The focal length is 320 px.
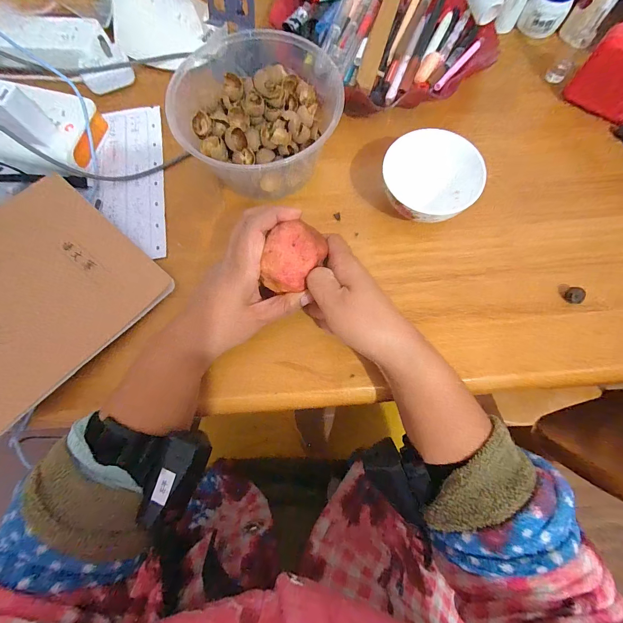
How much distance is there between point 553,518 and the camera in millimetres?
218

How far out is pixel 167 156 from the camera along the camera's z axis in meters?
0.382

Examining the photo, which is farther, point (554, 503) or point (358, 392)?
point (358, 392)

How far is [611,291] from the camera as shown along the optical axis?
1.064ft

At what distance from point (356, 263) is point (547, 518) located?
22.7 cm

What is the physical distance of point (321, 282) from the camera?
9.96 inches

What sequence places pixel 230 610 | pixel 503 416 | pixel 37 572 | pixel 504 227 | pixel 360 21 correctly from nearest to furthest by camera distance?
pixel 37 572, pixel 230 610, pixel 504 227, pixel 360 21, pixel 503 416

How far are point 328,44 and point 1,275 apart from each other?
45.1cm

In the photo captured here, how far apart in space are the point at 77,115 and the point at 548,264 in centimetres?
55.4

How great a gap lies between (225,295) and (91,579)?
8.93 inches

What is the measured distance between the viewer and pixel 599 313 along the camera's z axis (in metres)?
0.315

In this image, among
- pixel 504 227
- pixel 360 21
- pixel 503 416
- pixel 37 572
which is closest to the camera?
pixel 37 572

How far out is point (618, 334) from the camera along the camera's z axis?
1.007ft

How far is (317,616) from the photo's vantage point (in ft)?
0.710

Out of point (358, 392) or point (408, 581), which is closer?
point (358, 392)

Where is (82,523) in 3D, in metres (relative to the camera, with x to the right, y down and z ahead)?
(-0.158, 0.147, 0.219)

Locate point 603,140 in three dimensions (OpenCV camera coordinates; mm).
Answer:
(347, -204, 375)

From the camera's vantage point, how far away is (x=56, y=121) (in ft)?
1.152

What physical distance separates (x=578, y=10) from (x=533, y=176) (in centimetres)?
23.0

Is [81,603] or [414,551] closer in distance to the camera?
[81,603]

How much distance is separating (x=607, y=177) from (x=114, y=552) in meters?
0.601

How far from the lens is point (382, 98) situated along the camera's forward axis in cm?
36.2

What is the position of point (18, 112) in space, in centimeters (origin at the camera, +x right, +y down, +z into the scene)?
(-29.4, -20.0, 31.7)
